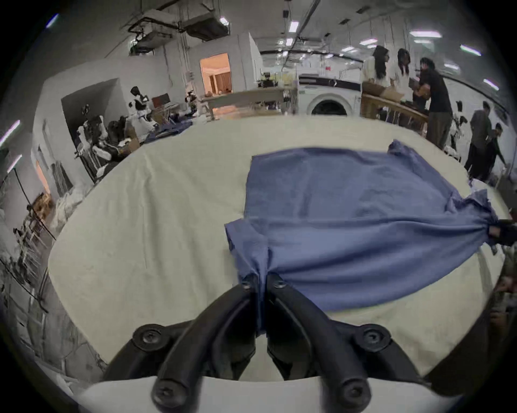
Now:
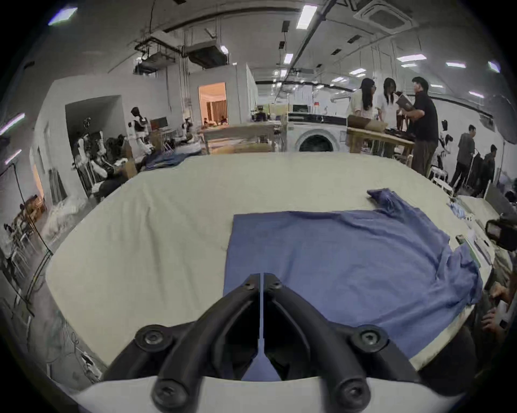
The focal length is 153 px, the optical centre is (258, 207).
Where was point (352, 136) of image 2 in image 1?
[366, 105]
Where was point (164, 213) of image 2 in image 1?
[166, 177]
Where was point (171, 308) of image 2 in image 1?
[170, 283]
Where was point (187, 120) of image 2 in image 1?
[190, 93]
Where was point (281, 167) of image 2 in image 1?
[294, 126]
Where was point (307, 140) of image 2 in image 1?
[319, 106]
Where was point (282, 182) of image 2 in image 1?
[297, 139]
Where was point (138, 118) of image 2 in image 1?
[138, 96]
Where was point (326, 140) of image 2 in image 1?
[339, 106]
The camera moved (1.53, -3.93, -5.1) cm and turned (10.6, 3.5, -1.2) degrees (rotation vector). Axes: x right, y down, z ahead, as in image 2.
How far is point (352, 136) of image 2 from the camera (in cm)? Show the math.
Match in image 1: (366, 105)
Lens distortion: too large to triangulate
Estimated depth ≈ 123.3 cm
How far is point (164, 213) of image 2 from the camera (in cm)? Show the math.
Match in image 1: (166, 177)
Lens distortion: too large to triangulate
Estimated depth ≈ 40.3 cm
